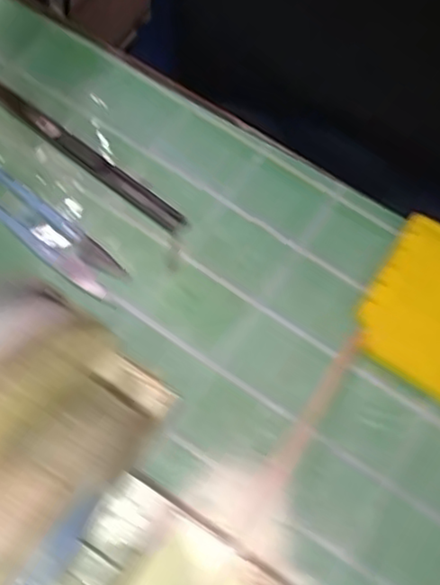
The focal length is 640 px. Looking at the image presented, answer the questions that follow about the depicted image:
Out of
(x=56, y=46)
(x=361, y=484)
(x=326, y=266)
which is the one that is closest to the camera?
(x=361, y=484)

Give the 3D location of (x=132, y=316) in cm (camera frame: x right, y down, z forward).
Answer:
(-4.4, 1.2, 32.2)

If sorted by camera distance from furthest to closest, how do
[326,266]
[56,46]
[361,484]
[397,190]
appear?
1. [397,190]
2. [56,46]
3. [326,266]
4. [361,484]

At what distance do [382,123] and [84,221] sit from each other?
22.9 cm

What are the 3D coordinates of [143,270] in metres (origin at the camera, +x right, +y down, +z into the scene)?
(-0.039, -0.011, 0.330)

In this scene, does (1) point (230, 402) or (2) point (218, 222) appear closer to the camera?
(1) point (230, 402)

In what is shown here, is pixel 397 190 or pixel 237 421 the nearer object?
pixel 237 421

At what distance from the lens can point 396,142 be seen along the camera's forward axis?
43.8 cm

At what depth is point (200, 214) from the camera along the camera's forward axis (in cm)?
34.4

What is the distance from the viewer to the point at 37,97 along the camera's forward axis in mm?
360

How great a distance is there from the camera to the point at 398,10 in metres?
0.440

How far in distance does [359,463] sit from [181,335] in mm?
103

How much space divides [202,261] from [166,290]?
0.024 metres

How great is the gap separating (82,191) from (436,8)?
0.917 feet

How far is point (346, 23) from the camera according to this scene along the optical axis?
1.464 ft

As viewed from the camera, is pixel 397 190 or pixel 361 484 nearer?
pixel 361 484

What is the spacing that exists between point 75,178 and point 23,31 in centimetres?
10.9

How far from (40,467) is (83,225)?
0.224 meters

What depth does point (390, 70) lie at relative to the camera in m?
0.444

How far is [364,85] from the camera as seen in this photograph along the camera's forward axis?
44.5 centimetres

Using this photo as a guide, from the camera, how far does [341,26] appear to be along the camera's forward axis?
447mm

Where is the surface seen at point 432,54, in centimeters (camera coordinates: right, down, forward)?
(14.5, -16.3, 43.7)

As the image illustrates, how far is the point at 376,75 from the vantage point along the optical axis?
44.4 cm
